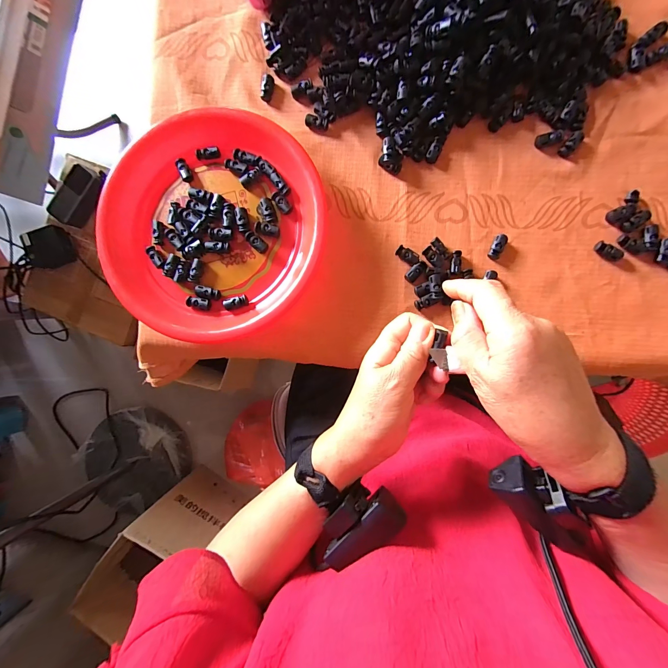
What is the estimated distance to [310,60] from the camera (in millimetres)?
380

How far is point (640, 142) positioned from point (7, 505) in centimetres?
162.3

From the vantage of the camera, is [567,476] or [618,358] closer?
[567,476]

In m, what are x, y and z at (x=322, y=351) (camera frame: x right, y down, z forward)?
(-0.013, 0.021, 0.377)

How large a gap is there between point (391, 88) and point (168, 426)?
0.925m

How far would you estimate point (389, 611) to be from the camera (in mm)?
194

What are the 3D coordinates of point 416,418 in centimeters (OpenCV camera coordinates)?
(10.1, 10.4, 38.4)

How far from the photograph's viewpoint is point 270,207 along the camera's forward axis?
362 millimetres

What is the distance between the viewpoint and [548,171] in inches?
14.01

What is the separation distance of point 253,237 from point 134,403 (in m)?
0.868

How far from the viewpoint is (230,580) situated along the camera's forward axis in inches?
10.06

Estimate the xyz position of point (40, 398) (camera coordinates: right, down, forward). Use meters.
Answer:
(-0.942, 0.206, 1.008)

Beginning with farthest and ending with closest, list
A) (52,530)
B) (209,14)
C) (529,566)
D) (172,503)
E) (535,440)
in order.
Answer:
(52,530) > (172,503) > (209,14) > (529,566) > (535,440)

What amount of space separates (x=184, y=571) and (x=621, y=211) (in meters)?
0.537

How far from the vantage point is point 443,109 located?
1.156 ft

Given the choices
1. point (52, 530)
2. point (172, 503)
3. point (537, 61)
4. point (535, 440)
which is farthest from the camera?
point (52, 530)

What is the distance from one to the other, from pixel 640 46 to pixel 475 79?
184 millimetres

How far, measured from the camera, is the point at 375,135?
1.217ft

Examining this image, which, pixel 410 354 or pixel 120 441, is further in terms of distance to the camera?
pixel 120 441

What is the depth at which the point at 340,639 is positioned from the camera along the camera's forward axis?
18.7 cm

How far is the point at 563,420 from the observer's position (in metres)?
0.196

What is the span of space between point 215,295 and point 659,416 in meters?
0.804
